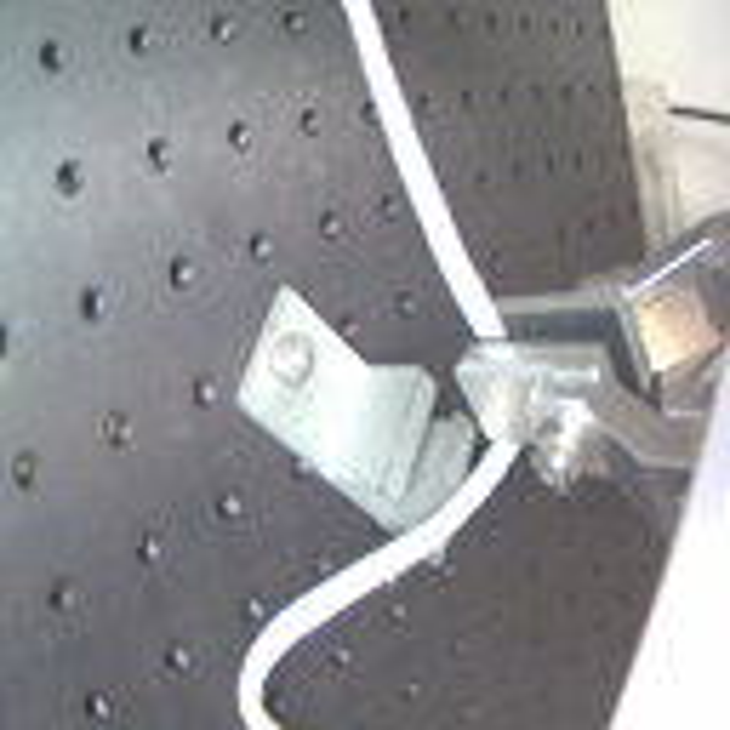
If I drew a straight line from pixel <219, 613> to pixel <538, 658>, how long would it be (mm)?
They're about 158 mm apart.
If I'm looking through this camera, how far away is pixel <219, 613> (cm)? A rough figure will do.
Estimated at 16 cm.
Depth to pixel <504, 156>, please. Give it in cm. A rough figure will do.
24 cm or so.
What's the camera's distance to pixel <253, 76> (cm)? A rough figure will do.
Roughly 17 cm from the viewpoint.
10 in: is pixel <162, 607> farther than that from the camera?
No.
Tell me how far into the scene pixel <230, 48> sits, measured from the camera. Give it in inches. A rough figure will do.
Its depth is about 6 in.
